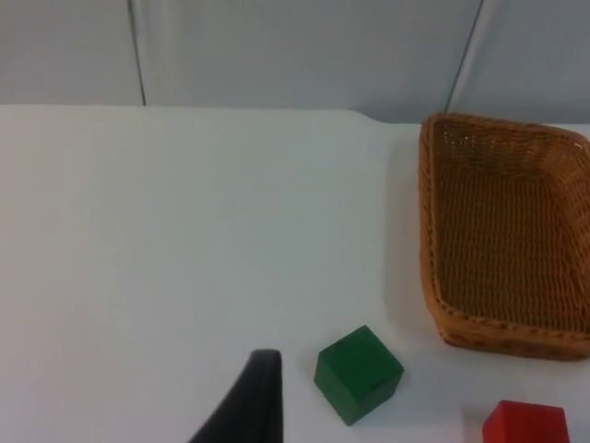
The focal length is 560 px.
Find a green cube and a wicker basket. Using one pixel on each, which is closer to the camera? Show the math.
Green cube: at (359, 373), depth ≈ 43.8 cm
Wicker basket: at (504, 185), depth ≈ 65.5 cm
Comparison: 43.8 < 65.5
Answer: green cube
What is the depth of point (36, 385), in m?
0.461
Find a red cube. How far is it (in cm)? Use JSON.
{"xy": [514, 422], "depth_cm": 42.4}
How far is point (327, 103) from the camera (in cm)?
73.6
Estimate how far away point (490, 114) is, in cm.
77.6
